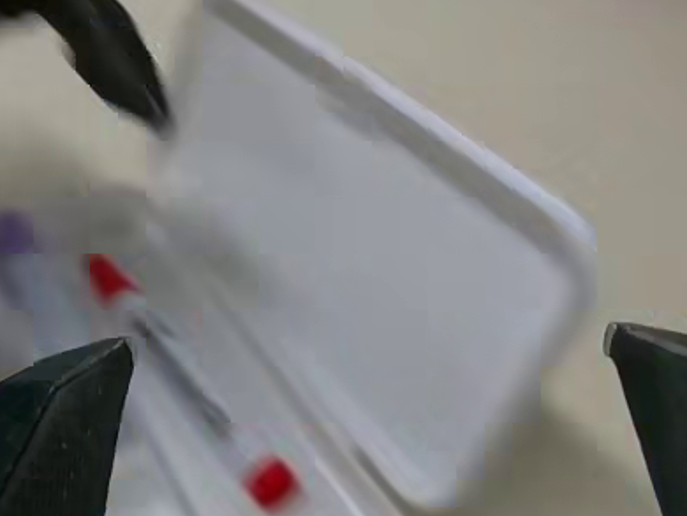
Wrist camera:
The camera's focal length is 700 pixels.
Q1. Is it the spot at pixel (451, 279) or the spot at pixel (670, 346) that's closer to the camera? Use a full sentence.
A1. Between the spot at pixel (451, 279) and the spot at pixel (670, 346), the lens is nearest to the spot at pixel (670, 346).

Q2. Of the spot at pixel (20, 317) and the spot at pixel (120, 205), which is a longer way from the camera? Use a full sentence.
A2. Measured from the camera, the farther of the spot at pixel (20, 317) and the spot at pixel (120, 205) is the spot at pixel (120, 205).

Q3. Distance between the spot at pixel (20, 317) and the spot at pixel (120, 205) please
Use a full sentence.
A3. Between the spot at pixel (20, 317) and the spot at pixel (120, 205), the distance is 7.9 cm.

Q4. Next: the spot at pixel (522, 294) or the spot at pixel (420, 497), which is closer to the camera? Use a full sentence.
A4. Of the spot at pixel (522, 294) and the spot at pixel (420, 497), the one in front from the camera's view is the spot at pixel (522, 294).

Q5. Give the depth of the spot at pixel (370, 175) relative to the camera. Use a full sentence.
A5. From the lens, the spot at pixel (370, 175) is about 21.3 cm away.

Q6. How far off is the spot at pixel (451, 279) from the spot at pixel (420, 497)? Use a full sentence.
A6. The distance separating the spot at pixel (420, 497) and the spot at pixel (451, 279) is roughly 6.5 cm.

